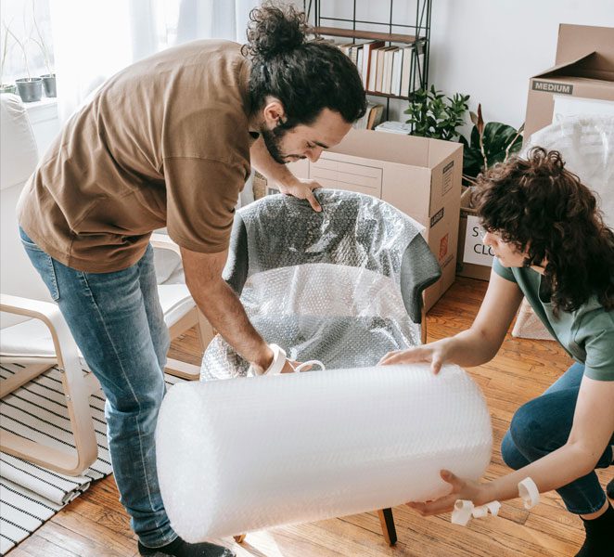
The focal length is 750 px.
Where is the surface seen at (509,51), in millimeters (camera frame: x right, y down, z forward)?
(844, -944, 3133)

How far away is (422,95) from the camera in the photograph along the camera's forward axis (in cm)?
315

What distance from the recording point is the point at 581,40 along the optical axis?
8.79 ft

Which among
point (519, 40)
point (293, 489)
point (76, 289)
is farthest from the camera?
point (519, 40)

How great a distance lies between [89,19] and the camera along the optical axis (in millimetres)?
2258

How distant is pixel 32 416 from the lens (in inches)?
84.7

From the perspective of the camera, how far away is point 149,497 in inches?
62.6

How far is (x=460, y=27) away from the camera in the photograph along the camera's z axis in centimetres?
319

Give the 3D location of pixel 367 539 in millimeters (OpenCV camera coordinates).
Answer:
(139, 599, 1727)

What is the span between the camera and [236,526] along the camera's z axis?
116 centimetres

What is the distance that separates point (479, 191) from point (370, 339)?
2.19ft

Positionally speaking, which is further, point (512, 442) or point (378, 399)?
point (512, 442)

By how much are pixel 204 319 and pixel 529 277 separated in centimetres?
105

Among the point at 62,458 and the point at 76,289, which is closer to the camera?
the point at 76,289

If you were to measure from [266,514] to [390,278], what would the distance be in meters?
0.85

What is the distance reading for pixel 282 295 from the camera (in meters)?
1.96

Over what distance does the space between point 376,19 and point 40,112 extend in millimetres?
1588

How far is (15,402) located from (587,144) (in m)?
1.86

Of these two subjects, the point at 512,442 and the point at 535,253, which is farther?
the point at 512,442

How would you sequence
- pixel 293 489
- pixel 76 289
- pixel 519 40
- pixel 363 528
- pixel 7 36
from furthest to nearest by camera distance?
pixel 519 40, pixel 7 36, pixel 363 528, pixel 76 289, pixel 293 489

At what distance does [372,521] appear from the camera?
1.78 metres

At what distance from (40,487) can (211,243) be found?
0.99m

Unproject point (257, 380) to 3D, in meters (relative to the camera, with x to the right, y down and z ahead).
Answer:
(-0.08, 0.16, 1.19)
